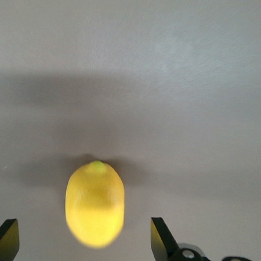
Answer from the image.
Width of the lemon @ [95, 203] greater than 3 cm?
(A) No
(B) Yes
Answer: B
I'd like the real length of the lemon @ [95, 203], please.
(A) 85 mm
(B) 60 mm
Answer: A
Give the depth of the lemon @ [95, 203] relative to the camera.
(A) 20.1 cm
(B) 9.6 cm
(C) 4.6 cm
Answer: A
